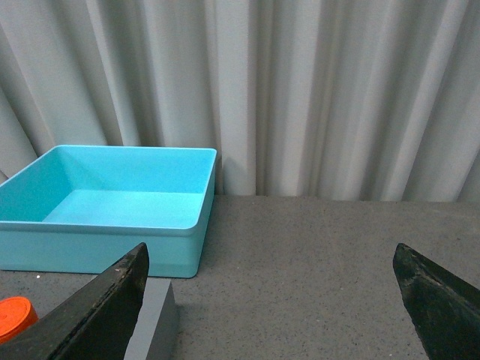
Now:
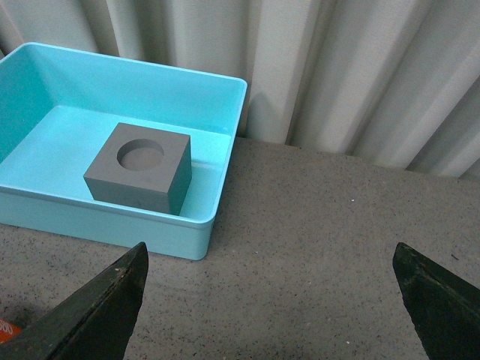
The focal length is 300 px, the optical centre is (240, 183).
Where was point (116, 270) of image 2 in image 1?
on the gripper
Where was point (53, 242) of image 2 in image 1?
[74, 279]
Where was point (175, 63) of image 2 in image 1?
[163, 145]
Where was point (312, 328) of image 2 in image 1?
[287, 313]
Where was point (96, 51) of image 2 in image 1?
[106, 144]
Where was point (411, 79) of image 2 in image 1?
[334, 132]
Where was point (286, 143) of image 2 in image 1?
[256, 194]
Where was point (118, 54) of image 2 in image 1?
[122, 145]
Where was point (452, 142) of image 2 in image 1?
[382, 173]
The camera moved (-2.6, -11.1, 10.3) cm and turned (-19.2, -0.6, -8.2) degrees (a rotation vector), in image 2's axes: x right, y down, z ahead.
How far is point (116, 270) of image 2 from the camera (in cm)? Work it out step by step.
In image 1: it moves with the camera, so can't triangulate
Depth ≈ 8.2 cm
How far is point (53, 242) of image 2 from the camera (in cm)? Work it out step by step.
In image 1: (74, 279)
Lens distortion: small
Corrected for the turn = (74, 279) rotated by (19.2, 0.6, 8.2) degrees = (79, 152)
Parallax in y = 152 − 242 = -90 px
Pixels from centre = 152 − 183 = -31 px
Depth = (focal length × move down − pixels from centre × move ahead) / parallax = (300 × (-11.1) − (-31) × 10.3) / (-90) = (-3330 − (-319.3)) / (-90) = -3010.7 / (-90) = 33.5 cm
